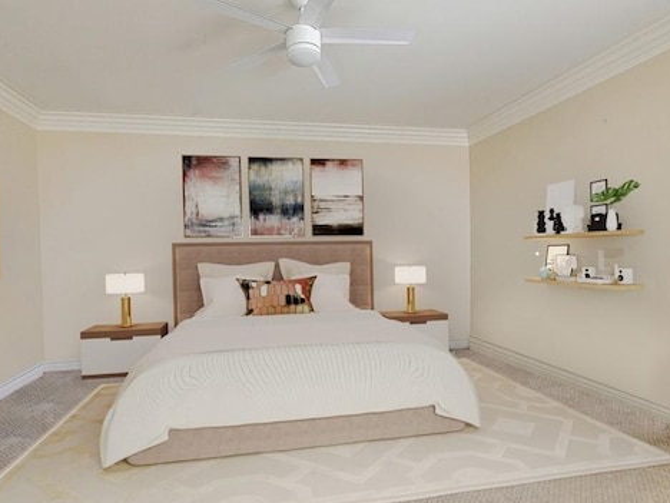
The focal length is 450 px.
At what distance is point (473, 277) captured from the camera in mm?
5294

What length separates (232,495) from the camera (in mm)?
2186

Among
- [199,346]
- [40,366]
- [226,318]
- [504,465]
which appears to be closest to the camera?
[504,465]

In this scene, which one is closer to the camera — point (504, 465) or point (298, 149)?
point (504, 465)

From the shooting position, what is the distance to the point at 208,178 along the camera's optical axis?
4858 millimetres

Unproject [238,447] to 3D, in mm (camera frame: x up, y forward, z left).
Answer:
(-1103, 2593, 539)

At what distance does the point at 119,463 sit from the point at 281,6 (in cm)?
270

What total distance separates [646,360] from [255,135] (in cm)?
408

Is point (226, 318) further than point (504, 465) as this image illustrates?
Yes

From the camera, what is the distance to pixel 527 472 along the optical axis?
2283mm

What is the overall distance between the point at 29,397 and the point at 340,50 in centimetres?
366

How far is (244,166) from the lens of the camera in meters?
4.91

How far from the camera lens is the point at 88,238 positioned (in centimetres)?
469

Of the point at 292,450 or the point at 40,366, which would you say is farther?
the point at 40,366

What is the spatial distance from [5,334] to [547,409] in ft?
14.2

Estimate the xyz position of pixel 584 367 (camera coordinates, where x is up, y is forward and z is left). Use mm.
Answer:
(-934, 3577, -2016)

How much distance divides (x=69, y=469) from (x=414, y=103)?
3.85 m

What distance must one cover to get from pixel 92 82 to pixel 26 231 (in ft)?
5.21

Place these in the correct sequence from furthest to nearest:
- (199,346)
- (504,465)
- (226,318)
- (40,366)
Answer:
1. (40,366)
2. (226,318)
3. (199,346)
4. (504,465)

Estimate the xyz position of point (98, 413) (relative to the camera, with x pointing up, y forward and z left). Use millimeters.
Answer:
(-1161, 3352, 1695)

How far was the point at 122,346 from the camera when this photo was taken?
4299 millimetres

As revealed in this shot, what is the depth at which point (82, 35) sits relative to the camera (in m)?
2.96

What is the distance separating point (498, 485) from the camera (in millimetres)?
2176
